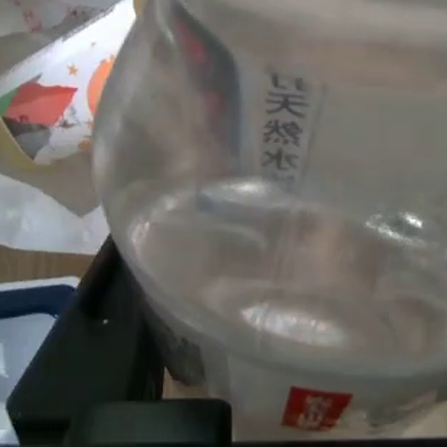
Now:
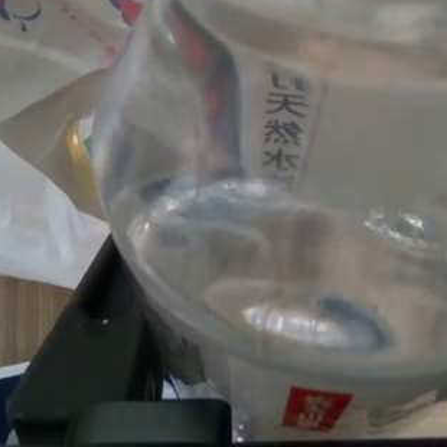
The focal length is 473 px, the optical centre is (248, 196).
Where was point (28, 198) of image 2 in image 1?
out of view
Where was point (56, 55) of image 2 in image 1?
out of view
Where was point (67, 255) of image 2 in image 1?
out of view
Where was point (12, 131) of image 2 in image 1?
out of view
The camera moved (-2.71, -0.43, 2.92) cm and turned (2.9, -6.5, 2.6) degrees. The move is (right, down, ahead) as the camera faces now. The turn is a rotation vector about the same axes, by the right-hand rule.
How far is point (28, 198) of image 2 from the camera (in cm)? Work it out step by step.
Same point in image 1: out of view, so can't triangulate
Estimated depth ≈ 14.8 cm
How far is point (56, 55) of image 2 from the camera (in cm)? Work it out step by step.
Same point in image 1: out of view, so can't triangulate
Estimated depth ≈ 27.8 cm
